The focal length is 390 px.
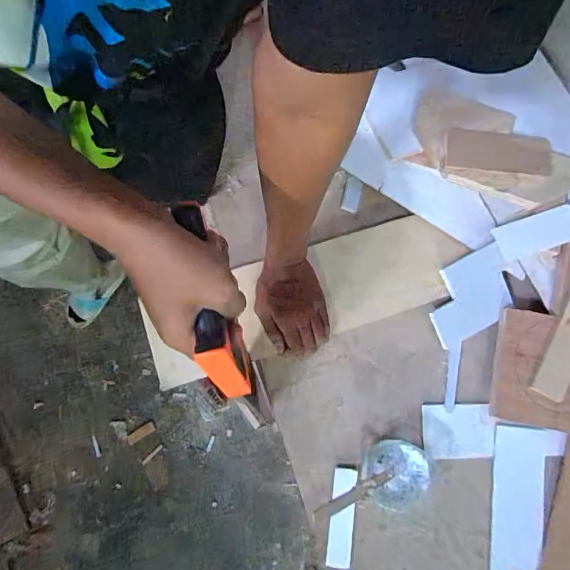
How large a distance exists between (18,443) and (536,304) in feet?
4.505

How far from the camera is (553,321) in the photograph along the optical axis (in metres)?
0.534

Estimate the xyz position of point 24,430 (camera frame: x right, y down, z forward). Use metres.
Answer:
(-0.783, 0.439, 1.164)

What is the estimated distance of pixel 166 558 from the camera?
1.094 metres

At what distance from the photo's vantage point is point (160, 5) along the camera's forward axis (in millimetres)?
215

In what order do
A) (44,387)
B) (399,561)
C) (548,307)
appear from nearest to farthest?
(399,561) → (548,307) → (44,387)

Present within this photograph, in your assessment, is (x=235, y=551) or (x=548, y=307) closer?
(x=548, y=307)

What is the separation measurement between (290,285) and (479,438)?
0.326 meters

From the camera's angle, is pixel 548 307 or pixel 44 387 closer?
pixel 548 307

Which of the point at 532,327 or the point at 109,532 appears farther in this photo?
the point at 109,532

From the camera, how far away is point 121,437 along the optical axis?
119.1 centimetres

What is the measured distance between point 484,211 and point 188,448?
106.4 cm

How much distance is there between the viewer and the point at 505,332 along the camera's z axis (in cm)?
54.2

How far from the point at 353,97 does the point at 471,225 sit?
384 millimetres

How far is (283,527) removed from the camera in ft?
3.794

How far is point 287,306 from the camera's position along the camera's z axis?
492 millimetres

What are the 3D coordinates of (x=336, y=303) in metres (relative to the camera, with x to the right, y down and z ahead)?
(0.072, 0.026, 0.553)

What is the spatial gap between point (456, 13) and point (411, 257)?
394mm

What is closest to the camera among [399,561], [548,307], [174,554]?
[399,561]

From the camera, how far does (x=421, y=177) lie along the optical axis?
1.902 feet

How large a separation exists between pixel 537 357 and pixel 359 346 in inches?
9.12

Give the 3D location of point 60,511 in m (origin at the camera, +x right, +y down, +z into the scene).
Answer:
(-0.645, 0.650, 1.107)

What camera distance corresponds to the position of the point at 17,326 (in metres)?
1.266
